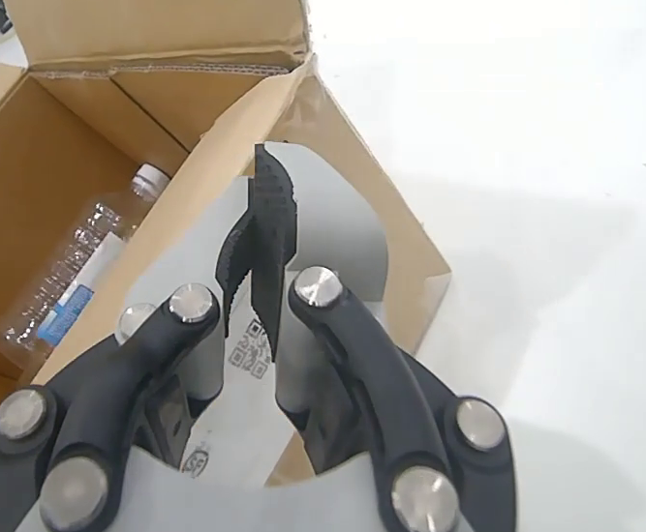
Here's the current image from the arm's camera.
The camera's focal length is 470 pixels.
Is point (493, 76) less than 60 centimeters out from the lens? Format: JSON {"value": true}
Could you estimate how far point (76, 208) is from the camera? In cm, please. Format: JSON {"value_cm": 35.5}
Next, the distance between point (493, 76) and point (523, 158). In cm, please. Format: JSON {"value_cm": 7.0}
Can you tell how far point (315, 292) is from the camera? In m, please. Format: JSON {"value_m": 0.086}
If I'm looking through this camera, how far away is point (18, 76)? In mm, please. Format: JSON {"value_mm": 301}
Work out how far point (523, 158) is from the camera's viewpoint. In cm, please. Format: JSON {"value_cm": 27.0}
